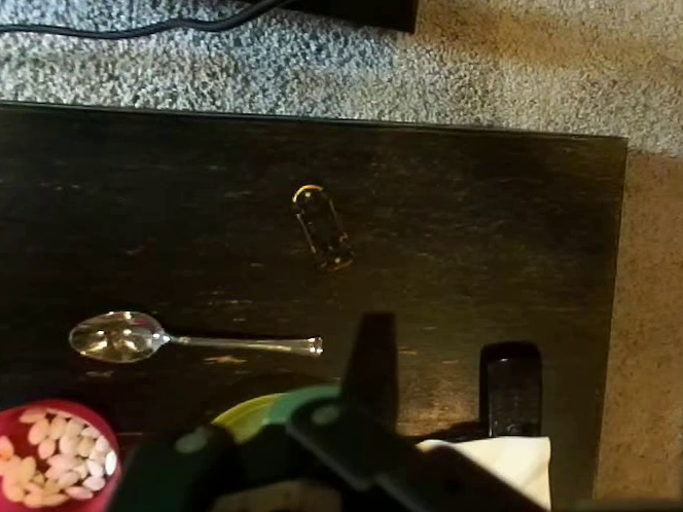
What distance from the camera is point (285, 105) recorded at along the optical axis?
1046 mm

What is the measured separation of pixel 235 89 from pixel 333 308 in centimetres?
48.1

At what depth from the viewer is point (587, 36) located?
1.032 metres

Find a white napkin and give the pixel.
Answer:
(512,467)

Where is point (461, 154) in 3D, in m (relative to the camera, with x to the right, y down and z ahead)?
(0.103, -0.087, 0.642)

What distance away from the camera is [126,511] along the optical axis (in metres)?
0.099

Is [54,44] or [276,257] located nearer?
[276,257]

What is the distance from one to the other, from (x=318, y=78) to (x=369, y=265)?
46.0cm

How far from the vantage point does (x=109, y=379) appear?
66.2 cm

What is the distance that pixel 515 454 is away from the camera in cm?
67.2

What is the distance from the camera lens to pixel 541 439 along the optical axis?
0.671 m

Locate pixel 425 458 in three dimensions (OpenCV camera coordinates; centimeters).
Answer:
(1.1, 2.6, 9.6)

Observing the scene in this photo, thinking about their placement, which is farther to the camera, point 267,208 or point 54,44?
point 54,44

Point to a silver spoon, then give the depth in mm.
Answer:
(240, 343), 663 mm

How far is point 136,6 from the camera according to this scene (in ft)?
3.296

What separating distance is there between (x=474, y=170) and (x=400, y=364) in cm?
18.5

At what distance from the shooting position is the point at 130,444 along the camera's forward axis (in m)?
0.675

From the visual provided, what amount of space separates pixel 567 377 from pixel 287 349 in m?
0.259

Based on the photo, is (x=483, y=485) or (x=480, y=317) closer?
(x=483, y=485)
